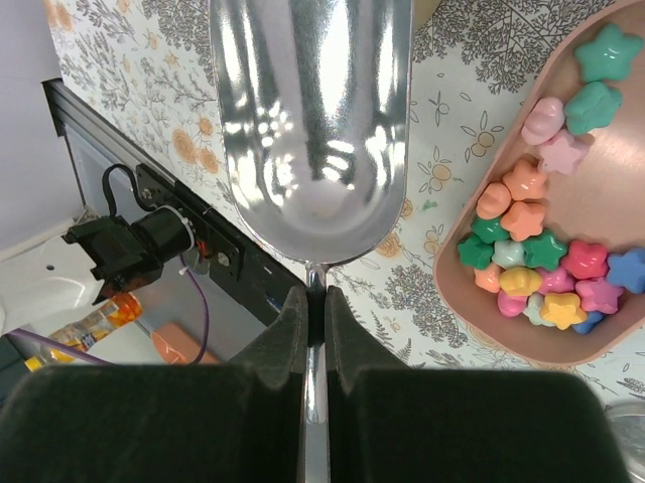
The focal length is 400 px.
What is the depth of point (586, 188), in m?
0.21
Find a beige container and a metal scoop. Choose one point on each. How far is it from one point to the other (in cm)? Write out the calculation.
Beige container: pixel (597, 205), depth ≈ 20.9 cm
Metal scoop: pixel (312, 72), depth ≈ 10.4 cm
Offset in the image plane ≈ 15.1 cm
Depth offset = 20.9 - 10.4 = 10.5 cm
Distance = √(offset in the image plane² + depth offset²) = √(15.1² + 10.5²) = 18.4 cm
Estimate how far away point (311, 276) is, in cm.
12.9
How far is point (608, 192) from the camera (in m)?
0.20
